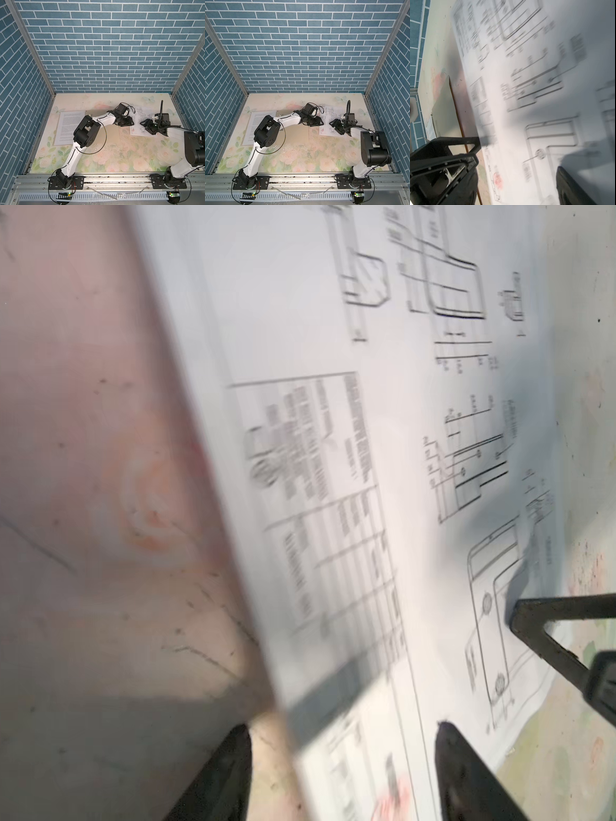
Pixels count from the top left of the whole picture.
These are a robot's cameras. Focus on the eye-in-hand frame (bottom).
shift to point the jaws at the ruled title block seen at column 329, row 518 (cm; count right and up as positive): (-0.2, +4.4)
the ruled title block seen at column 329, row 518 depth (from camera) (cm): 10.5
